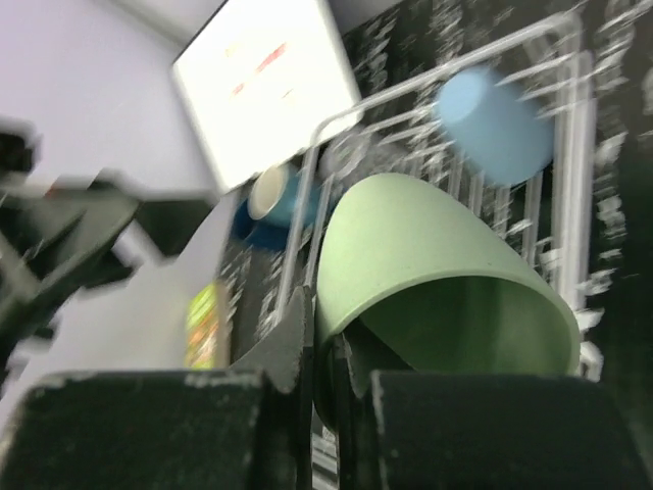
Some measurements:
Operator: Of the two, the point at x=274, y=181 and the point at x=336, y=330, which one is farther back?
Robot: the point at x=274, y=181
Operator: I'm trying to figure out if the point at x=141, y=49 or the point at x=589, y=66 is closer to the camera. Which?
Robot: the point at x=589, y=66
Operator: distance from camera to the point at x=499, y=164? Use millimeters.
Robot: 370mm
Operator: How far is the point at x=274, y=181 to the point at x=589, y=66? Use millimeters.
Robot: 397mm
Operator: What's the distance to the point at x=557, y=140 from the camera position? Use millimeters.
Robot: 394mm
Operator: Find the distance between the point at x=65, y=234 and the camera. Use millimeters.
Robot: 243mm
